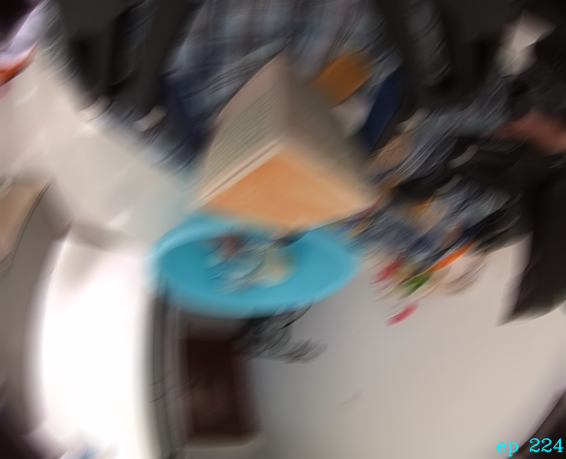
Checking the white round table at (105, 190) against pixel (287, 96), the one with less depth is pixel (287, 96).
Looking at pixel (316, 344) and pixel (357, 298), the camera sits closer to pixel (357, 298).
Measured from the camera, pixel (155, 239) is 38 centimeters away.
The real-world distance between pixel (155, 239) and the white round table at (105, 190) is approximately 15 centimeters.
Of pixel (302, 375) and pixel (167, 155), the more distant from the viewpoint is pixel (302, 375).
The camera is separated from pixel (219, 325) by 327 centimeters.
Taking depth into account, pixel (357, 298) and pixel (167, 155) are 130 centimeters apart.
